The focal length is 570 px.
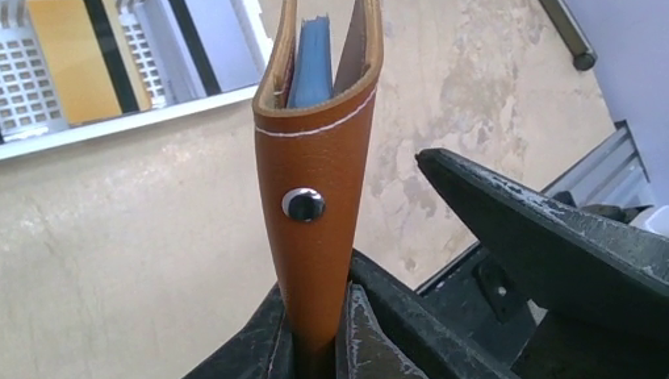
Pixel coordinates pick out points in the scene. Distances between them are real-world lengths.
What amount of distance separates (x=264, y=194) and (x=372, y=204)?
447 mm

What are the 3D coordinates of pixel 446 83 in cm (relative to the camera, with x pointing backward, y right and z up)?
(-61.8, 12.3, 11.6)

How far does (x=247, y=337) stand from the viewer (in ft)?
0.327

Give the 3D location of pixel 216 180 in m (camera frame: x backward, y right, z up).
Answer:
(-0.453, -0.093, 0.007)

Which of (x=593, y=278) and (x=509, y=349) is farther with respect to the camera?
(x=509, y=349)

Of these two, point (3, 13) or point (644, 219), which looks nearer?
point (3, 13)

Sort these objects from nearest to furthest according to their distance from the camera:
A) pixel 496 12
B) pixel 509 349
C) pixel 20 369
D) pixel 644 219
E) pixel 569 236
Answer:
pixel 569 236, pixel 20 369, pixel 644 219, pixel 509 349, pixel 496 12

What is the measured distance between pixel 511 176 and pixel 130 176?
1.406 feet

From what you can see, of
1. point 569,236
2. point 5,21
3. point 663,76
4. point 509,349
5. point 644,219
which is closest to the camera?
point 569,236

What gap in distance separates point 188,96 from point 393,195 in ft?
0.727

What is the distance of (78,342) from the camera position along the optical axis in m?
0.380

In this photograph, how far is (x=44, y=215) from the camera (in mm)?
382

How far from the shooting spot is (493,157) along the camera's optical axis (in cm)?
64.2

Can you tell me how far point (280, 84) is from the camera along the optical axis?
0.095 m

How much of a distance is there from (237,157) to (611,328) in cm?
35.1

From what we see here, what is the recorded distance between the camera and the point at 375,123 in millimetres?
553

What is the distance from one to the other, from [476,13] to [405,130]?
0.658 ft

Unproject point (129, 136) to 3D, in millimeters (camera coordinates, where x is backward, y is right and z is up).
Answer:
(-421, -151, 39)

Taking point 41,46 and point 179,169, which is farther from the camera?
point 179,169

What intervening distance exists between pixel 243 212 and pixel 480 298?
27.5cm

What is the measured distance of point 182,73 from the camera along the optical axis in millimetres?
423

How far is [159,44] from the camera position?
433 mm

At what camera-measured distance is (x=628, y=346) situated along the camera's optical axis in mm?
159
